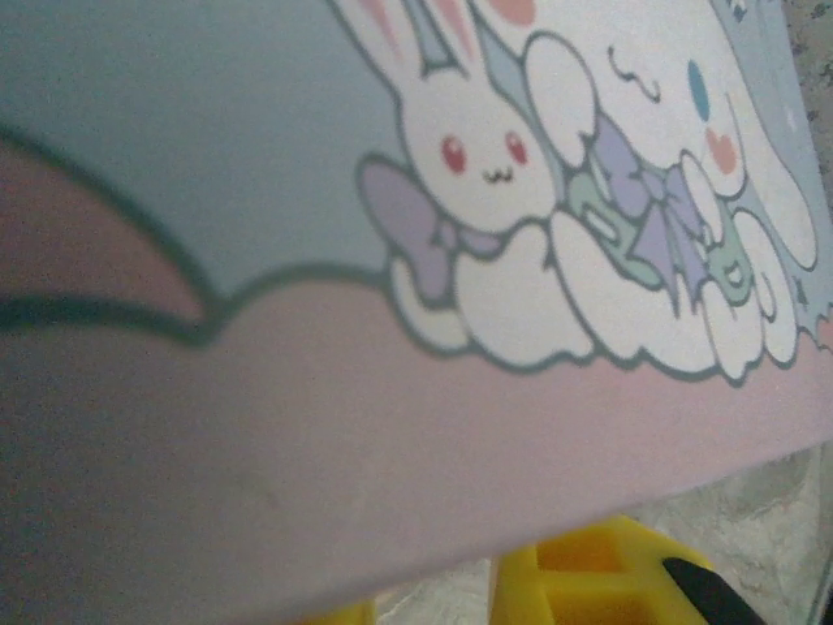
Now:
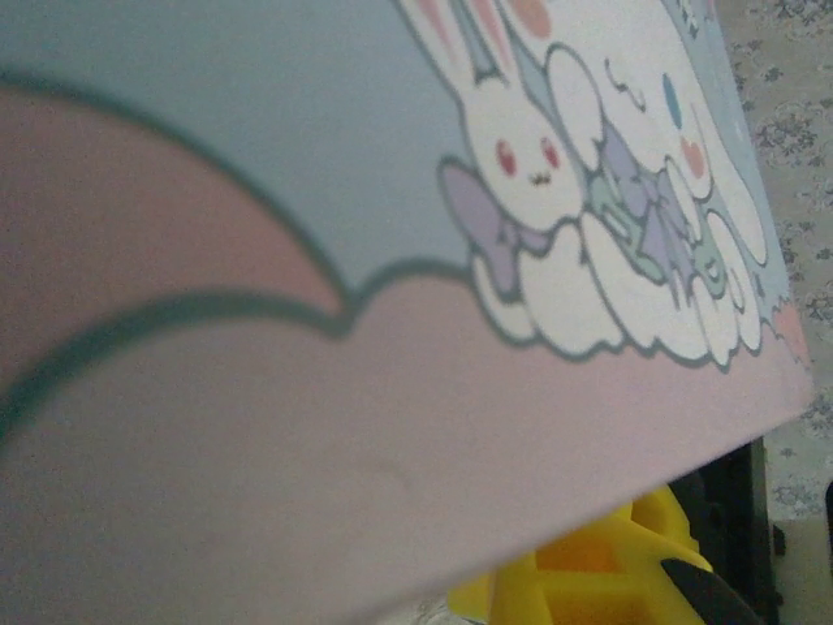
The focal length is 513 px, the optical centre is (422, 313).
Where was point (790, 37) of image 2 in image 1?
out of view
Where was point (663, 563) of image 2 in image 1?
on the gripper
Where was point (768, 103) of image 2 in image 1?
out of view
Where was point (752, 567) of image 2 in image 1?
out of view
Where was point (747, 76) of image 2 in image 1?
out of view
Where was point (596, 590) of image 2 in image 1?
on the gripper
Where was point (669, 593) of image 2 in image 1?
on the gripper
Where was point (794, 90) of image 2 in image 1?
out of view
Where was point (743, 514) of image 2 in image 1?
out of view
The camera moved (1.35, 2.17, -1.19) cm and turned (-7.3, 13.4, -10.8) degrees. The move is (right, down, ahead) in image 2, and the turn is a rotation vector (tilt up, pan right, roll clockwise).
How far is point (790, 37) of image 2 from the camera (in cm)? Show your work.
Same point in image 1: out of view, so can't triangulate
Depth by eye ≈ 47.8 cm
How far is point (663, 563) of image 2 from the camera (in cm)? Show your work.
Same point in image 1: it moves with the camera, so can't triangulate
Depth by eye ≈ 6.0 cm
